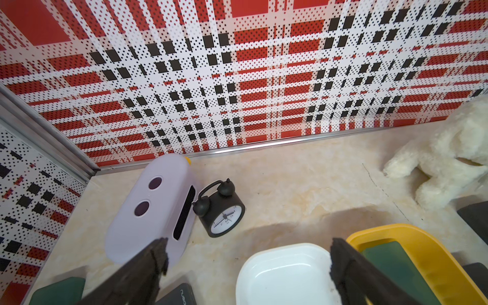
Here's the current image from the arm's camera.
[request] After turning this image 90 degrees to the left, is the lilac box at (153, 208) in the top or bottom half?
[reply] bottom
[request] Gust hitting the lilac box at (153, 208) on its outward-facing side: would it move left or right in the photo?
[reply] right
